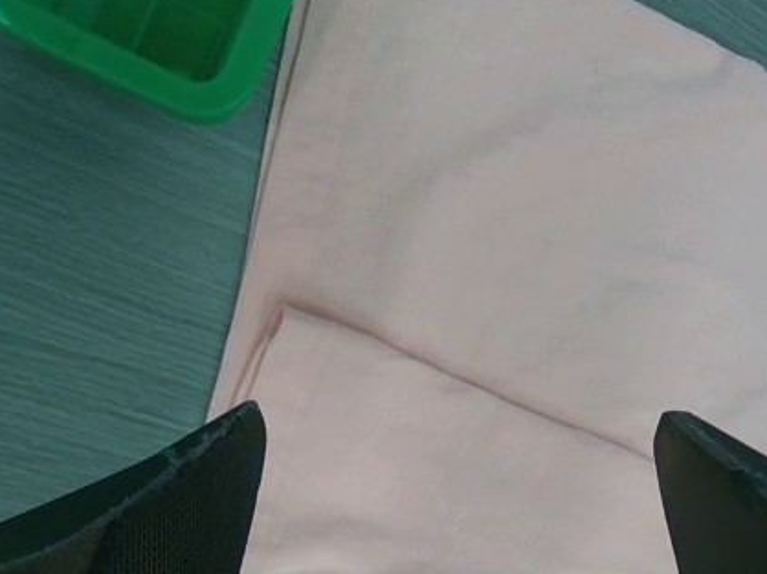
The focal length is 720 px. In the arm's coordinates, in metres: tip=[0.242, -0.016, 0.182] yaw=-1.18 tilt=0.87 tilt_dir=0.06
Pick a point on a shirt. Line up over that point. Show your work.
Shirt: pixel (593, 252)
Going straight down, the gripper lands at: (328, 347)
Error right in the picture ≈ 0.127 m
Error up in the picture ≈ 0.042 m
Picture right, in the arm's axes = (cos(yaw), sin(yaw)) = (cos(-1.18), sin(-1.18)) = (0.381, -0.925)
Picture up, in the arm's axes = (-sin(yaw), cos(yaw)) = (0.925, 0.381)
Move = error right × picture right + error up × picture up = 0.127 × (0.381, -0.925) + 0.042 × (0.925, 0.381) = (0.087, -0.101) m
Target = tip + move = (0.242, -0.016) + (0.087, -0.101) = (0.329, -0.117) m
Length of the move = √(0.087² + (-0.101)²) = 0.133 m
Lined up to begin with (within 0.02 m)? 0.133 ≥ 0.02, so no
